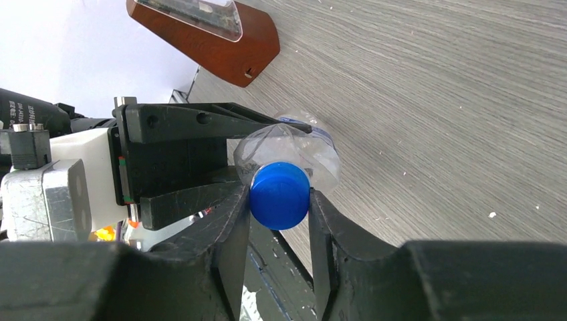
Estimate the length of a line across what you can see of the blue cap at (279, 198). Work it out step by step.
Actual size ≈ 3.2 cm
Edge pixels: (279, 162), (279, 229)
Size in the image = 229 − 162 = 67 px
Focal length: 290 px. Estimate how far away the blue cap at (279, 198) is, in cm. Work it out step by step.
Depth = focal length × actual size ÷ size in the image = 290 × 3.2 ÷ 67 = 13.9 cm
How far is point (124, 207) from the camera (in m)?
0.18
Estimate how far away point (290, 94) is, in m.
0.42
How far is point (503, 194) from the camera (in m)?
0.23
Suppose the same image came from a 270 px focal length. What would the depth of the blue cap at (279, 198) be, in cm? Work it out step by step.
Depth = focal length × actual size ÷ size in the image = 270 × 3.2 ÷ 67 = 12.9 cm
